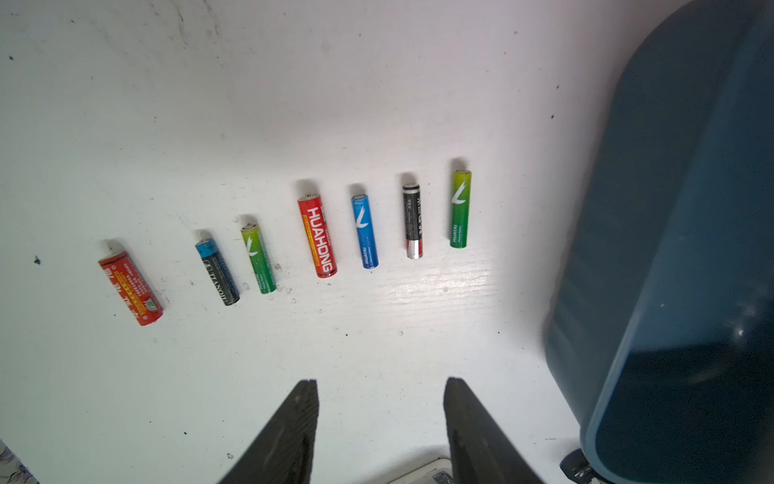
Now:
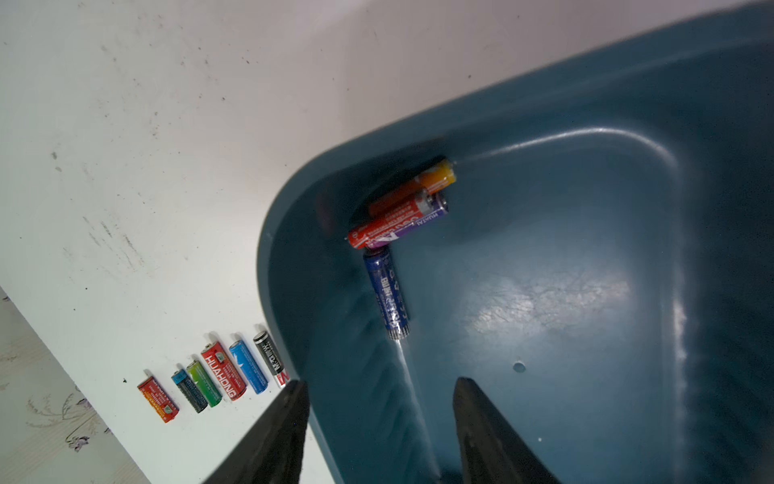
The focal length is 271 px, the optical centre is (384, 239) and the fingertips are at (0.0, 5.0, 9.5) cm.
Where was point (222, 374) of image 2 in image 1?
[323, 237]
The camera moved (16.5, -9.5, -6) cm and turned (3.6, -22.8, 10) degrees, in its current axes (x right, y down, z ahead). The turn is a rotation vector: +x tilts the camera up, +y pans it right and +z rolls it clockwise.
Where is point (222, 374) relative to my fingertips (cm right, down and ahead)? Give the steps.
Same point in image 1: (323, 237)
Lens distortion: small
With the camera's turn undone = (323, 237) rotated by (-3.6, 22.8, -10) degrees = (434, 255)
Disparity in x = 434 - 222 = 212 px
Pixels from centre = 434 - 384 = 50 px
Depth = (focal length × move right - pixels from centre × move ahead) / disparity = (271 × 16.5 - 50 × (-6)) / 212 = (4471.5 - (-300)) / 212 = 4771.5 / 212 = 22.5 cm
Right of the camera ≈ -13.4 cm
Down from the camera ≈ 10.5 cm
From the fingertips = (right, down, depth) - fingertips = (-13.4, 10.5, 22.5) - (0.0, 5.0, 9.5) = (-13.4, 5.5, 13.0) cm
Between the fingers? no
